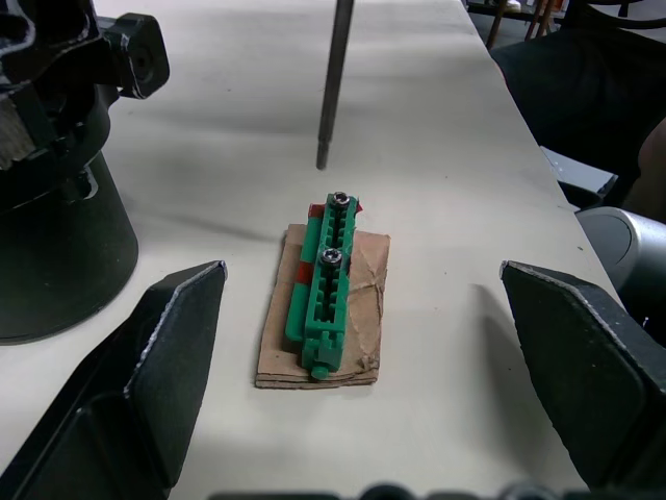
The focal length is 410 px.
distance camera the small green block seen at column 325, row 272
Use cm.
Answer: The depth is 9.6 cm.
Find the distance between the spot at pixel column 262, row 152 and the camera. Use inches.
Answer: The spot at pixel column 262, row 152 sits about 6.1 in away.
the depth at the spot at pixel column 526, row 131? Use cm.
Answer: It's 17.5 cm away.
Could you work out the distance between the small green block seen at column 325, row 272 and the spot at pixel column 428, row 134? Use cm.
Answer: roughly 9.9 cm
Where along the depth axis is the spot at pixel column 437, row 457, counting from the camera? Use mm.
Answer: 82 mm from the camera.
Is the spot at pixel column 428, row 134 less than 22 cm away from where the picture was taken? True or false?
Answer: true
